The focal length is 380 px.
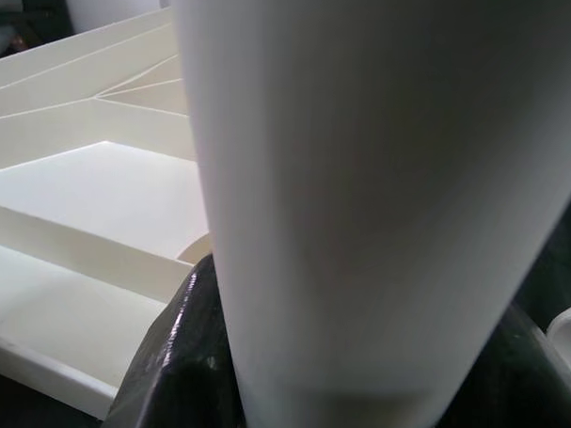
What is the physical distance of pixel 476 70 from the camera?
40mm

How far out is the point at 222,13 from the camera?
1.75 inches

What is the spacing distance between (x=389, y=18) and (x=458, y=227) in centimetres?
2.7

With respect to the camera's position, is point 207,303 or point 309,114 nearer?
point 309,114

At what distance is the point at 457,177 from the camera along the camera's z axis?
0.149 feet

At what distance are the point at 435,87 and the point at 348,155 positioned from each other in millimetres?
12

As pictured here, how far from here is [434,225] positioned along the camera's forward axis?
0.05 m

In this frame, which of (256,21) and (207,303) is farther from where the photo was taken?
(207,303)

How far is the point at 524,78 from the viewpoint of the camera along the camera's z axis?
0.135 feet

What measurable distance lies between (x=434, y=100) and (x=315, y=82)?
0.01 metres

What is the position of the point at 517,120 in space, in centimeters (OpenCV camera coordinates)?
(2.7, -1.1, 4.3)

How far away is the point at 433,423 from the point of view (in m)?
0.06

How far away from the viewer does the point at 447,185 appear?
0.05m

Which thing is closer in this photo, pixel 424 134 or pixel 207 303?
pixel 424 134

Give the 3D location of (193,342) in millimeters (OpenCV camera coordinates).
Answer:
(-14, 19, 58)

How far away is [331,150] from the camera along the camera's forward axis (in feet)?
0.15

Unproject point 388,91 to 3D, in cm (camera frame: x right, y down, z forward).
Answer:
(1.1, -1.3, 4.1)

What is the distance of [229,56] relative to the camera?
1.82 inches
